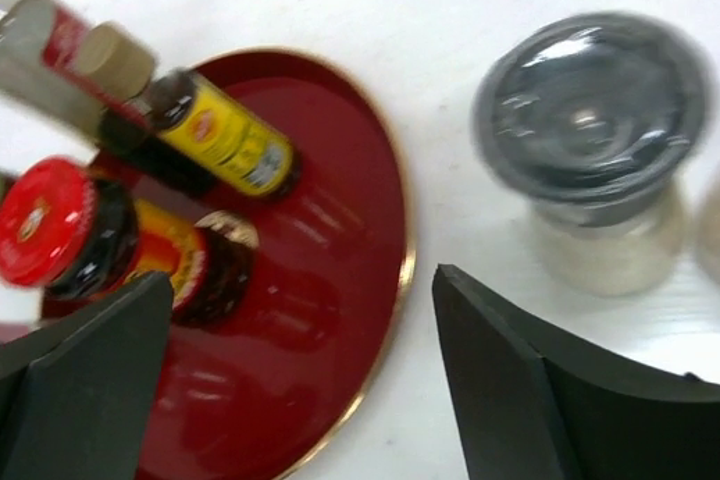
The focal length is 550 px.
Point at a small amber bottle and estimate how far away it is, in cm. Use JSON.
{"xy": [192, 114], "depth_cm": 28.2}
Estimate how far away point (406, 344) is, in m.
0.292
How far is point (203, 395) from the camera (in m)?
0.340
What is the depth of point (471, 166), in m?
0.308
